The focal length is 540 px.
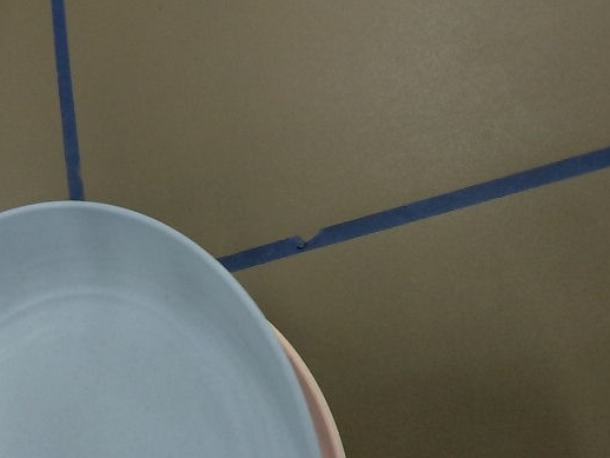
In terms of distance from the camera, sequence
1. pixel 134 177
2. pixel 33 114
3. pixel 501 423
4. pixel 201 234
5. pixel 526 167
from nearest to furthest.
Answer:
1. pixel 501 423
2. pixel 526 167
3. pixel 201 234
4. pixel 134 177
5. pixel 33 114

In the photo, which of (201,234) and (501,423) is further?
(201,234)

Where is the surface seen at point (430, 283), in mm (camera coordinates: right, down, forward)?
(63, 28, 279)

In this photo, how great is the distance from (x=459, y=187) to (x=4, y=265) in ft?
0.722

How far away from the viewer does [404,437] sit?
0.261 metres

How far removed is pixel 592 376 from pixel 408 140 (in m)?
0.147

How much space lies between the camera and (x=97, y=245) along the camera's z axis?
0.770 feet

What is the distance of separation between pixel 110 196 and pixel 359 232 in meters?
0.158

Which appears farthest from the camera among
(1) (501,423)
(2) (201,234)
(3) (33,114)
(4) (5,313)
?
(3) (33,114)

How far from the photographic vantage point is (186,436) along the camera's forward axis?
20.6cm

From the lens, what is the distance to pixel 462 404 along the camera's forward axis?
10.26 inches

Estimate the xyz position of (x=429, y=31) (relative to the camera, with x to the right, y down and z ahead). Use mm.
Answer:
(72, -115, 322)

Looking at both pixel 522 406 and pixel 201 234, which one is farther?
pixel 201 234

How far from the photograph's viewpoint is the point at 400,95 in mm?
313

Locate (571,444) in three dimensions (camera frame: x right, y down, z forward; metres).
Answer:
(0.120, 0.097, 0.248)

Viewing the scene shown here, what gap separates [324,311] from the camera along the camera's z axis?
0.285m

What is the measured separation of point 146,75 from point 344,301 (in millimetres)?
202

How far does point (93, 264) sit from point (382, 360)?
14.5 centimetres

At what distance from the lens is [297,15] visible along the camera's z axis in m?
0.345

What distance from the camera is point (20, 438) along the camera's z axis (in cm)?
20.8

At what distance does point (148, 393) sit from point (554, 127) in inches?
9.36

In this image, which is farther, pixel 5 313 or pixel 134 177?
pixel 134 177

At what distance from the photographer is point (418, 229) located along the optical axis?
28.8 centimetres
